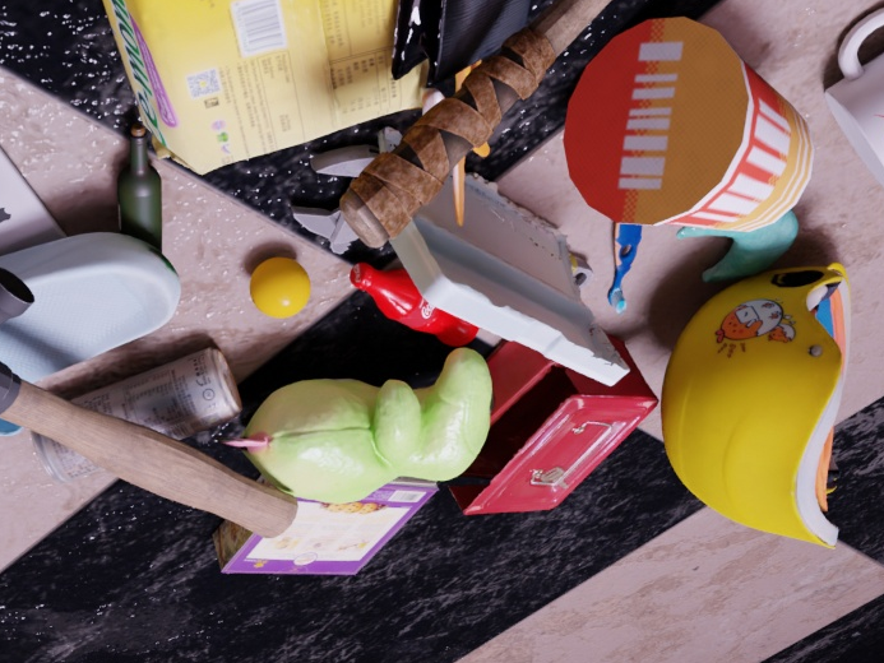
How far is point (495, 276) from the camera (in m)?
0.72
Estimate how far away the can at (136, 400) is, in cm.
81.1
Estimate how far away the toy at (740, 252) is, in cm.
90.0
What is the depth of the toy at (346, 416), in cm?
86.4
